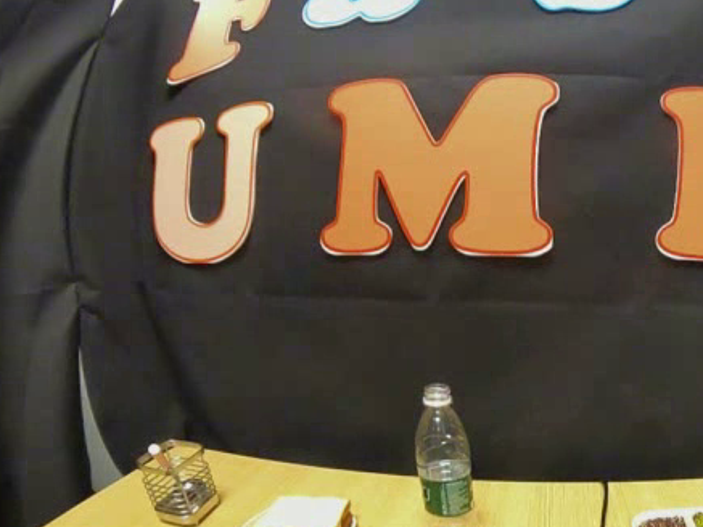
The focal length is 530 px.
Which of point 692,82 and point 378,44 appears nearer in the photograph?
point 692,82

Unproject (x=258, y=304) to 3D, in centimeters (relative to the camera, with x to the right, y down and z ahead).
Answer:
(-16.5, 7.2, 87.9)

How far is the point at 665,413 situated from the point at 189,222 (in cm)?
90.1

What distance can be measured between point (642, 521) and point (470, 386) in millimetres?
344

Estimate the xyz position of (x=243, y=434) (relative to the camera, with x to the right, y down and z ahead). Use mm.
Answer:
(-229, 339, 916)

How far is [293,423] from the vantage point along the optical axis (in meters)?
0.868

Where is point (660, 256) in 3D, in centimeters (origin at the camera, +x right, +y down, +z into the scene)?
(43.2, -1.9, 63.3)

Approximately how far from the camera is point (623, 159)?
652 mm

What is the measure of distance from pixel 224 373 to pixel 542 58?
79.6 cm

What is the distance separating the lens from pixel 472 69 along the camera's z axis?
73.7 centimetres

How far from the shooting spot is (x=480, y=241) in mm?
729

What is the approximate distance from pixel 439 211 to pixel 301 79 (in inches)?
14.79

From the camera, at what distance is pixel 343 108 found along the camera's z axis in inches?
31.92

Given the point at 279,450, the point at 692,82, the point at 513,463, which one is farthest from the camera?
the point at 279,450

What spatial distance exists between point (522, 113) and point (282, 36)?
0.489 metres

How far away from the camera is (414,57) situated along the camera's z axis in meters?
0.773

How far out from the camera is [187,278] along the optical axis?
3.092 feet

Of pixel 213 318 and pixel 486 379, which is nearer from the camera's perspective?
pixel 486 379

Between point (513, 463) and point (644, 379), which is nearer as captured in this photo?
point (644, 379)

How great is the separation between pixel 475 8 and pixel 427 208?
38.5 centimetres

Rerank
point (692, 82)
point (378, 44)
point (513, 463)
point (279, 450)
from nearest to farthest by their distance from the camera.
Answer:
point (692, 82) → point (513, 463) → point (378, 44) → point (279, 450)

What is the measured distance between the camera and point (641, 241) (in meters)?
0.644

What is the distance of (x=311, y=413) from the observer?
0.852 metres
